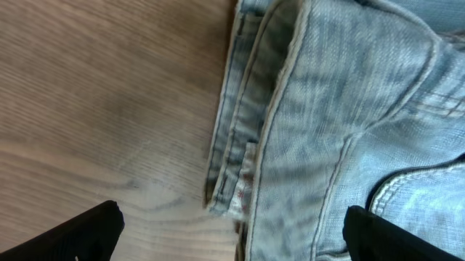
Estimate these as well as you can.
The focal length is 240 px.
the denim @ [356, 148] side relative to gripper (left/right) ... right
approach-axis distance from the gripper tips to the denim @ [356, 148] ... 0.077 m
